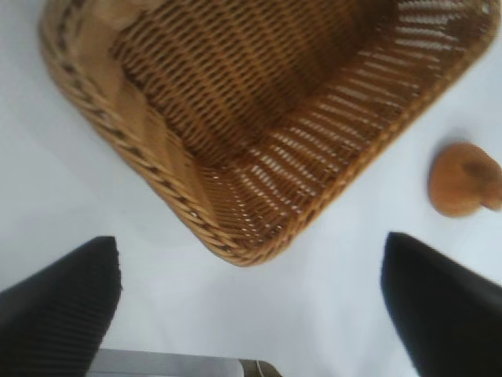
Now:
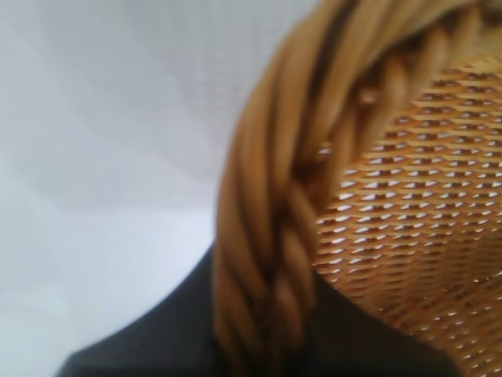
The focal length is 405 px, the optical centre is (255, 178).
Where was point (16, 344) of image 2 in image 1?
[29, 173]
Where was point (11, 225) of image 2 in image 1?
[23, 61]
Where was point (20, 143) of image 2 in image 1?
out of view
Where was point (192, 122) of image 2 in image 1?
out of view
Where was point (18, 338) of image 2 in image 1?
[31, 167]
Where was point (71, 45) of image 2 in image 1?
out of view
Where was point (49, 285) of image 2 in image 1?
[56, 120]
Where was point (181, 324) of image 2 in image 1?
on the gripper
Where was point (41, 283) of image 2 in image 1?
[49, 117]
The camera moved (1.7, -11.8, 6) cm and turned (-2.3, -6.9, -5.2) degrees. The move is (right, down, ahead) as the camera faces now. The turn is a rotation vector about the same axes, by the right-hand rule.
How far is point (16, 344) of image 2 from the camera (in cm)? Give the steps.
In image 1: (29, 173)
Lens distortion: small
With the camera's turn undone = (29, 173) rotated by (2.3, 6.9, 5.2) degrees = (91, 140)
Parallax in y = 140 - 344 = -204 px
Pixels from centre = 140 - 178 = -38 px
Depth = (focal length · move down - pixels from centre · move ahead) / parallax = (405 · (-11.8) - (-38) · 6) / (-204) = (-4779 - (-228)) / (-204) = -4551 / (-204) = 22.3 cm
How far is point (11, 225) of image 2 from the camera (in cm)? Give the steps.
In image 1: (23, 61)
Lens distortion: small
With the camera's turn undone = (23, 61) rotated by (2.3, 6.9, 5.2) degrees = (93, 33)
Parallax in y = 33 - 225 = -192 px
Pixels from centre = 33 - 178 = -145 px
Depth = (focal length · move down - pixels from centre · move ahead) / parallax = (405 · (-11.8) - (-145) · 6) / (-192) = (-4779 - (-870)) / (-192) = -3909 / (-192) = 20.4 cm
